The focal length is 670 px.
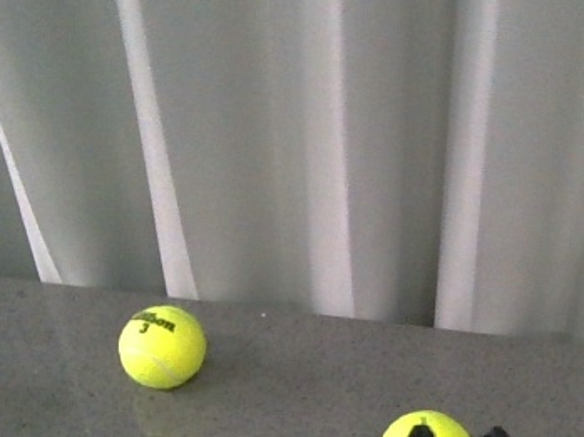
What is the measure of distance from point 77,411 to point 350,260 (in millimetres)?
265

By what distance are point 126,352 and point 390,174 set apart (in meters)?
0.267

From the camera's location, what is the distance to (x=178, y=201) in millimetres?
639

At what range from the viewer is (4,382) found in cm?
59.4

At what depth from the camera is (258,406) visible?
0.547m

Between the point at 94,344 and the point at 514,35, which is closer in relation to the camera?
the point at 514,35

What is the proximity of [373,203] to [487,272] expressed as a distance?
121 millimetres

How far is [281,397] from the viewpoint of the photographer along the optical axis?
1.819ft

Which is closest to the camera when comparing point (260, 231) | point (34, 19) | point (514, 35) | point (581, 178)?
point (514, 35)

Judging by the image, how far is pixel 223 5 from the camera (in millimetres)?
577

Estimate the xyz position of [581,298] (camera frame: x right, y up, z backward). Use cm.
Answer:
(27.9, -7.6, -61.0)

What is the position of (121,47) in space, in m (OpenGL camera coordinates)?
(-0.144, 0.145, -0.621)

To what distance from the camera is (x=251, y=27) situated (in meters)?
0.588

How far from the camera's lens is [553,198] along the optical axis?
1.854 feet

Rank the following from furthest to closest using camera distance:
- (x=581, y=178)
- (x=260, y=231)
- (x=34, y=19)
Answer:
1. (x=260, y=231)
2. (x=34, y=19)
3. (x=581, y=178)

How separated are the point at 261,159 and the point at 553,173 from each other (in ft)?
0.871

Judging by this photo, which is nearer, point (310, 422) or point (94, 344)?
point (310, 422)

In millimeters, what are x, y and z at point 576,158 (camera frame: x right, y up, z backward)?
(241, 52, -548)

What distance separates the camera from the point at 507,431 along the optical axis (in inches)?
19.67

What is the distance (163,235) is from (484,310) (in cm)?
32.0

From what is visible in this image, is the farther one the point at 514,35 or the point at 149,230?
the point at 149,230

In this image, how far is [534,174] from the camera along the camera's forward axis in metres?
0.551

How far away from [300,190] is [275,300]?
13.9 centimetres
